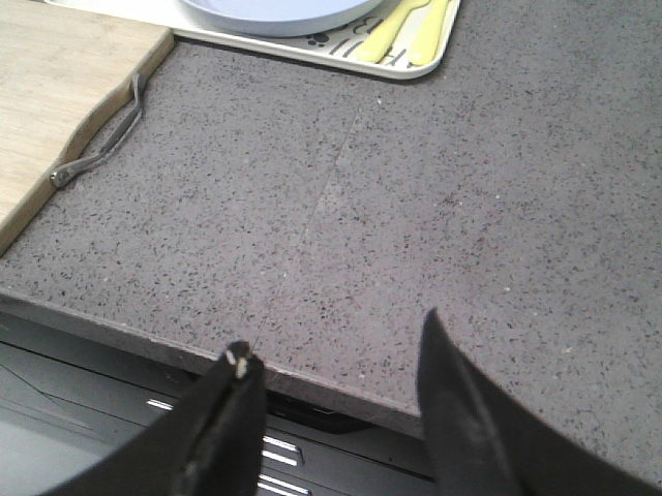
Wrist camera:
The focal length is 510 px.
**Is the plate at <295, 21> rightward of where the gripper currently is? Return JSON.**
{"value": false}

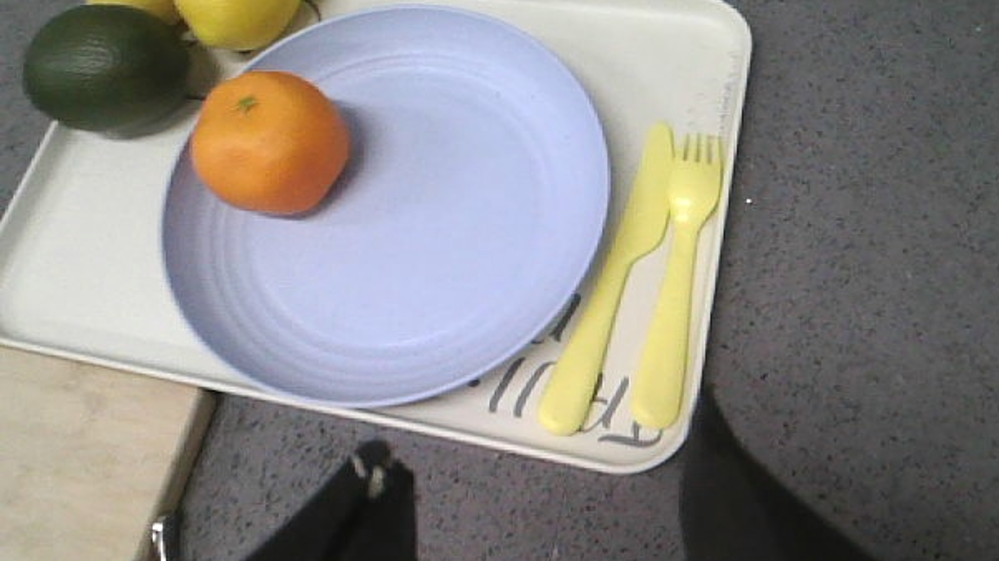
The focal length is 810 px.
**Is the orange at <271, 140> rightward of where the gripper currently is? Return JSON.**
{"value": false}

